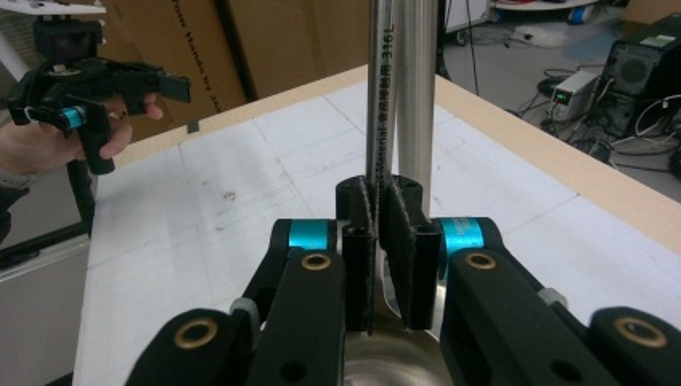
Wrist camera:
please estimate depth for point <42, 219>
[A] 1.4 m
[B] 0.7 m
[A] 1.4 m
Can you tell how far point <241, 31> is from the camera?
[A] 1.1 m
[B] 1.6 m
[B] 1.6 m
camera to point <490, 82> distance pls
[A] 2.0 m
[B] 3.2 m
[A] 2.0 m
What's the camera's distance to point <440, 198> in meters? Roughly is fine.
0.4 m
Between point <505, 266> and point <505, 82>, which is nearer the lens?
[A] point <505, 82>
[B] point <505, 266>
[B] point <505, 266>
